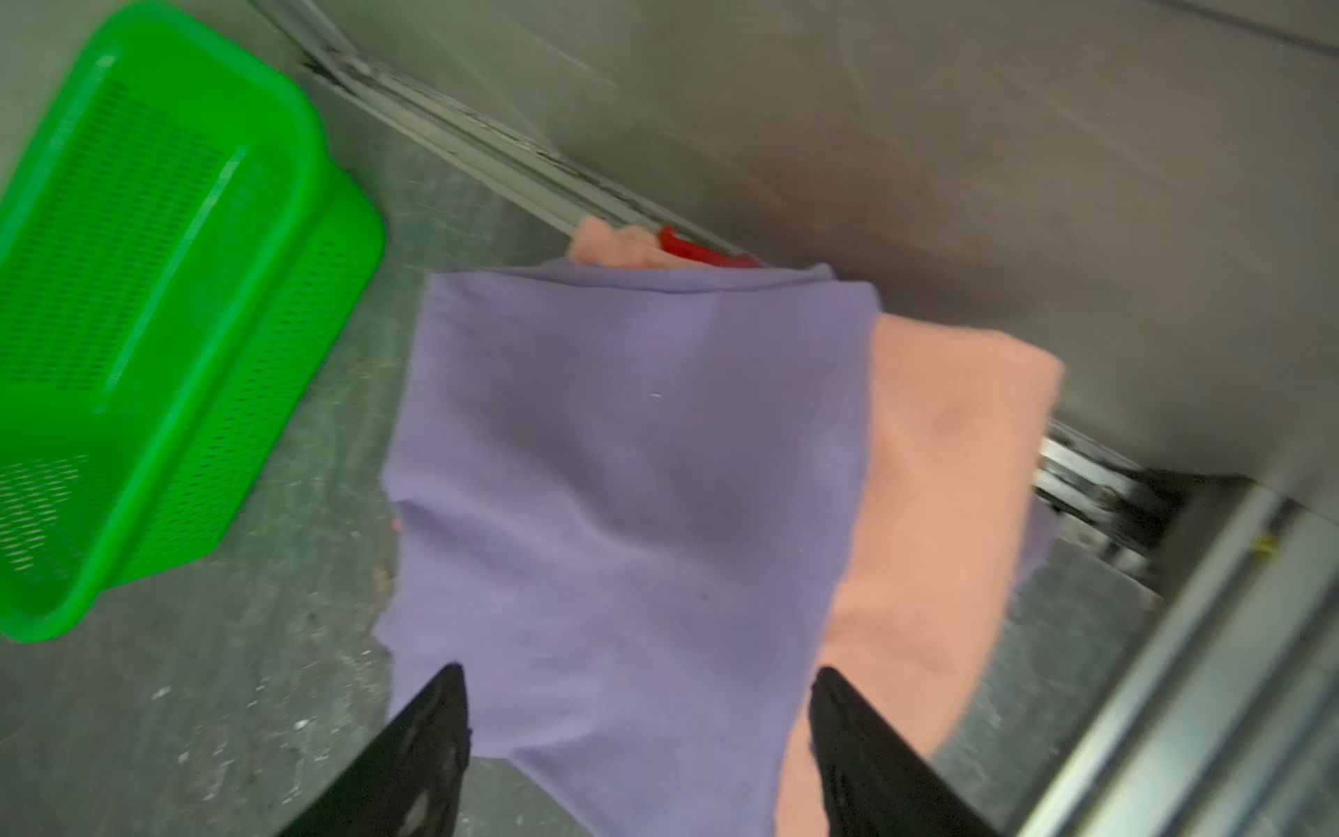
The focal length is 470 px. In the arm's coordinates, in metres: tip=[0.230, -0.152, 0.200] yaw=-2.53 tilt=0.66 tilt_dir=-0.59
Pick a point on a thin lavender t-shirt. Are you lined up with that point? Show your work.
Thin lavender t-shirt: pixel (537, 501)
Where the gripper would land if lowered straight down: (725, 555)
Gap right in the picture ~ -0.056 m
Gap up in the picture ~ 0.033 m
Picture right, in the arm's axes = (cos(yaw), sin(yaw)) = (cos(-2.53), sin(-2.53)) = (-0.819, -0.574)
Picture up, in the arm's axes = (-sin(yaw), cos(yaw)) = (0.574, -0.819)
Move = gap right * picture right + gap up * picture up = -0.056 * (-0.819, -0.574) + 0.033 * (0.574, -0.819) = (0.065, 0.005) m
Goal = tip + move = (0.230, -0.152) + (0.065, 0.005) = (0.295, -0.147) m
Length of the move = sqrt(0.065**2 + 0.005**2) = 0.065 m
Lined up (within 0.02 m)? 0.065 >= 0.02, so no
